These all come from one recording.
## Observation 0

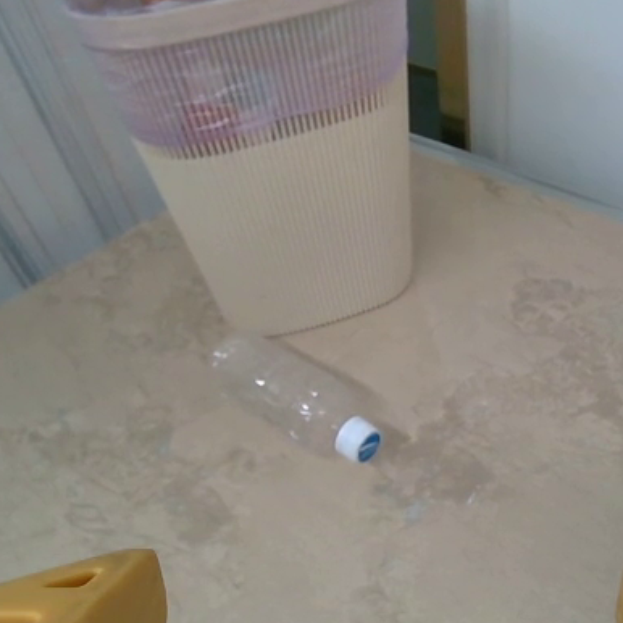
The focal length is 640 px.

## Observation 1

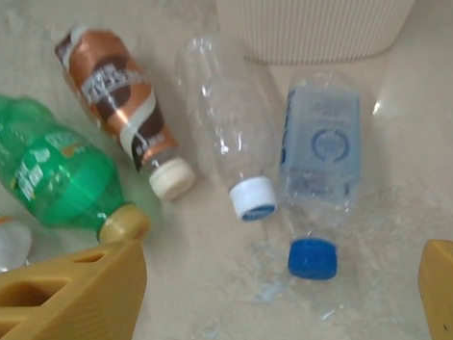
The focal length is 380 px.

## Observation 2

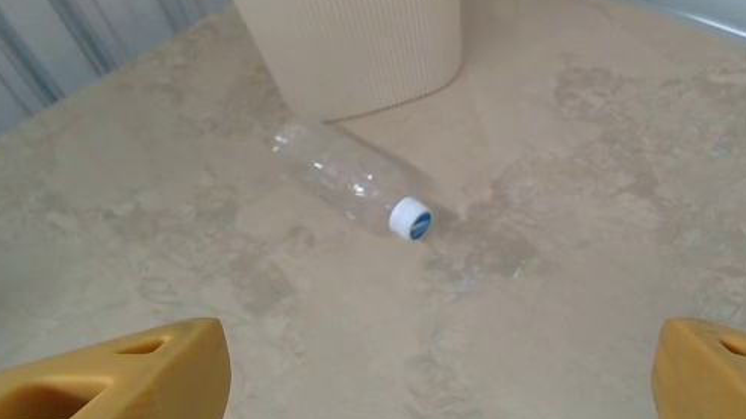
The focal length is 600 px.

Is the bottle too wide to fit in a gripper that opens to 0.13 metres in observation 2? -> No.
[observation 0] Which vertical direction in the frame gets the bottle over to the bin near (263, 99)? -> Up.
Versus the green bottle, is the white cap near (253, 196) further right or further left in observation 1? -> Right.
